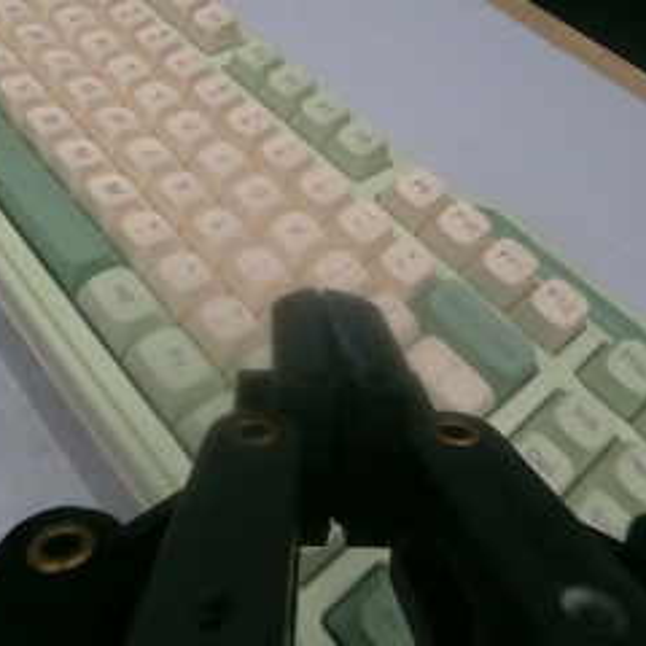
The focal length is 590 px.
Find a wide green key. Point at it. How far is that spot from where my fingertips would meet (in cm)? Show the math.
Where the fingertips would meet: at (319, 357), depth: about 11.2 cm
Wide green key: at (475, 332), depth: about 16.4 cm
Forward = object depth - fingertip depth = 16.4 - 11.2 = 5.2 cm
Right of the fingertips: about 4.8 cm
Down from the fingertips: about -0.4 cm
Distance = sqrt(forward^2 + right^2 + down^2) = sqrt(5.2^2 + 4.8^2 + (-0.4)^2) = 7.1 cm
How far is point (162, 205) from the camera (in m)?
0.179
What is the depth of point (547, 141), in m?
0.305
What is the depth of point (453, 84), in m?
0.321
